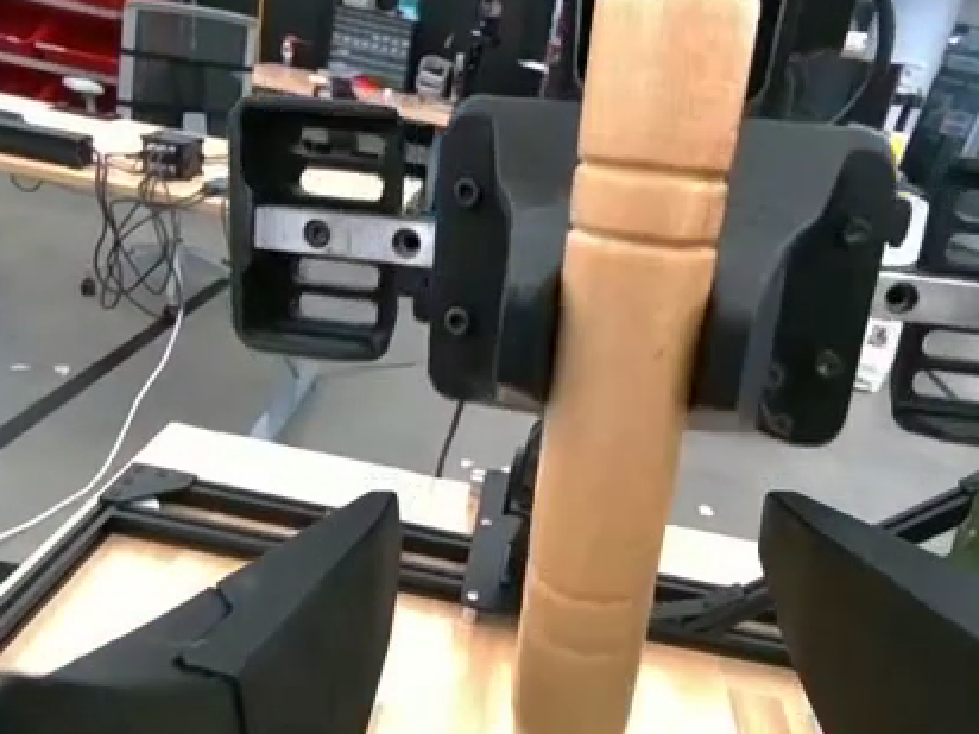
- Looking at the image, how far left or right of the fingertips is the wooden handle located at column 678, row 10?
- 5 mm to the right
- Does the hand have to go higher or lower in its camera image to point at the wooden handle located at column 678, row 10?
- Up
